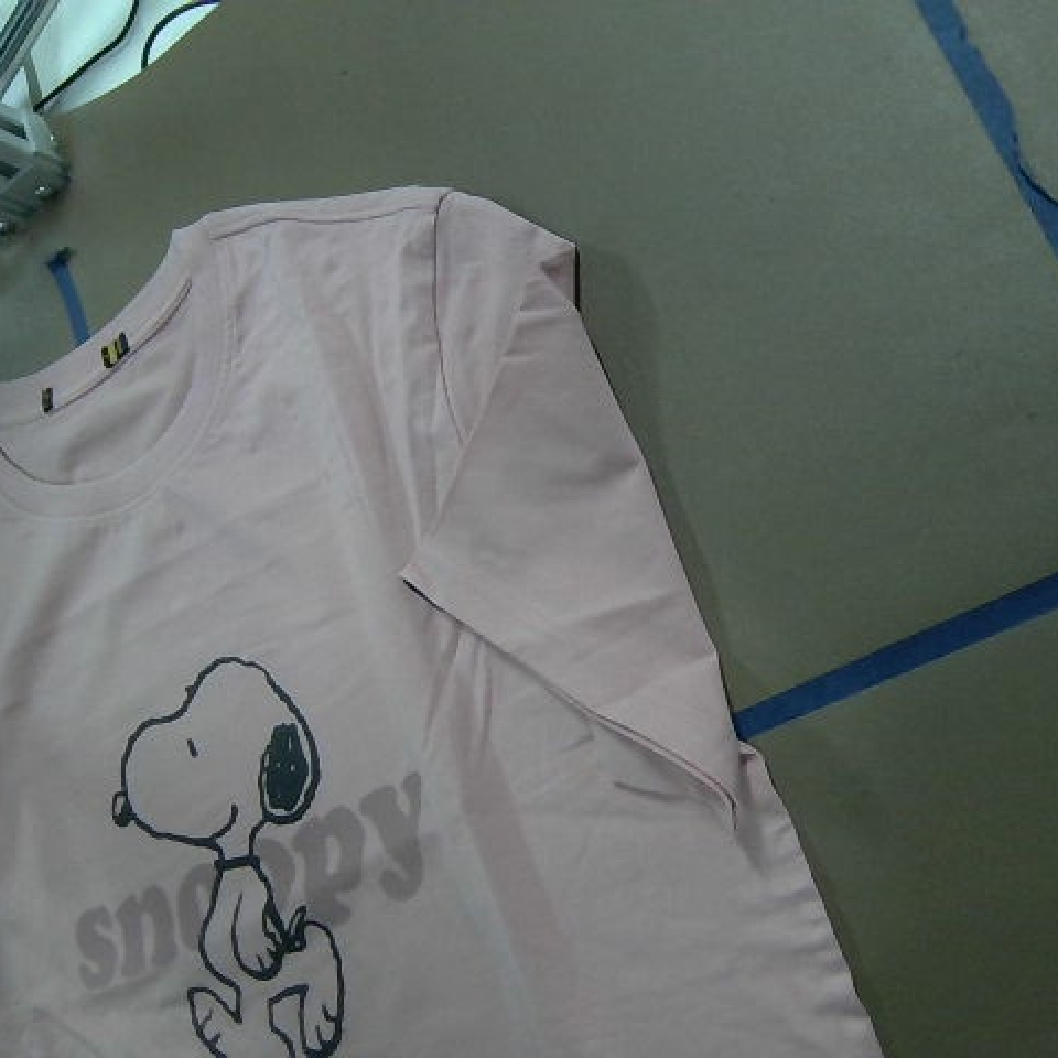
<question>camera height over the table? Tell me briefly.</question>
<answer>It's 0.342 m up.</answer>
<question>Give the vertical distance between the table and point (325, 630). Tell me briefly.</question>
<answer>Its height is 0.000 m.</answer>
